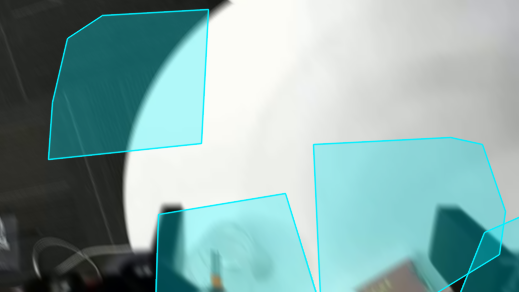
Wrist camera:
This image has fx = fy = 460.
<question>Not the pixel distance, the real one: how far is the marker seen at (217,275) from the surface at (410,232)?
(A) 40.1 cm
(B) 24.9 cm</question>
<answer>B</answer>
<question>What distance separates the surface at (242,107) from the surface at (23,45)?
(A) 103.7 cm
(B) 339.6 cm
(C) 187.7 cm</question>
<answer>A</answer>
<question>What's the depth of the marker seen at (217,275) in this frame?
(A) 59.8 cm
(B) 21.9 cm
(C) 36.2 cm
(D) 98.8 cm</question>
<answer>A</answer>
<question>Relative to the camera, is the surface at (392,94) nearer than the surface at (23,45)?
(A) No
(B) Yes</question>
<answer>B</answer>
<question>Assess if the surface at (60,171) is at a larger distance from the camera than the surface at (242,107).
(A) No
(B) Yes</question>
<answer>B</answer>
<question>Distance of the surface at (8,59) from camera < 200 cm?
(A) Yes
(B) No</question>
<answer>A</answer>
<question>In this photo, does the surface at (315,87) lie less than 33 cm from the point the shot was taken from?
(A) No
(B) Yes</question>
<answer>A</answer>
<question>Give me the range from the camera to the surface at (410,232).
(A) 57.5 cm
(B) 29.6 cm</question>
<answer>A</answer>
